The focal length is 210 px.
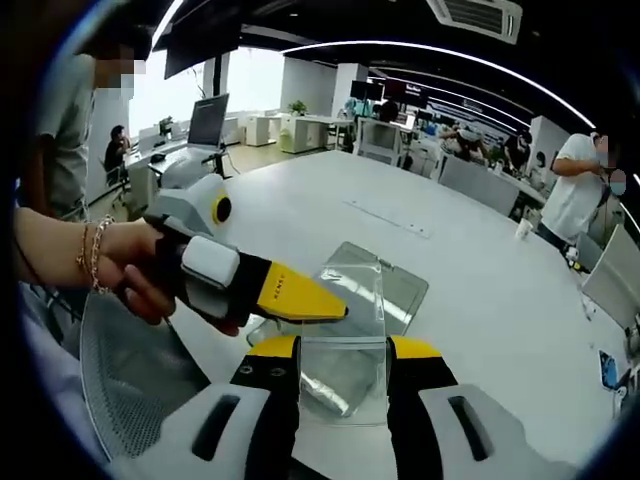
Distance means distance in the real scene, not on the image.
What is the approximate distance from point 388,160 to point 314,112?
417.1 centimetres

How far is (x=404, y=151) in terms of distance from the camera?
211.4 cm

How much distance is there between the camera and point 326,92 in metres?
4.824

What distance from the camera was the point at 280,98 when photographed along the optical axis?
4.100 m

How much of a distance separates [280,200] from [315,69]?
5.725m

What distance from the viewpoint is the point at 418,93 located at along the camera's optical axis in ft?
6.819

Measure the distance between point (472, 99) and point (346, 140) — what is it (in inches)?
155.02

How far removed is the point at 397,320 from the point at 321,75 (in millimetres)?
6264

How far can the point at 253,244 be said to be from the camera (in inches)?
17.78

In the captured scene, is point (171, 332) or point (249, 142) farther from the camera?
point (249, 142)

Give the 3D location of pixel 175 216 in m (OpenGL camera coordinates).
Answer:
(-0.120, 0.020, -0.122)

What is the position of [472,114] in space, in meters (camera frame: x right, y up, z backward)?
(3.738, 3.537, -4.060)

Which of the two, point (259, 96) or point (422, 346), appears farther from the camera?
point (259, 96)

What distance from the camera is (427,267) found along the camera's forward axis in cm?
45.7

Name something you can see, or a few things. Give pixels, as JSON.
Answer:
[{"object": "clear divider", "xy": [345, 345]}]

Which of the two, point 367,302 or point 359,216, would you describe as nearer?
point 367,302

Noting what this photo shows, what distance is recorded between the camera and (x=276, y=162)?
3244mm

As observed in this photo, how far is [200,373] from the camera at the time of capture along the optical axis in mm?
210
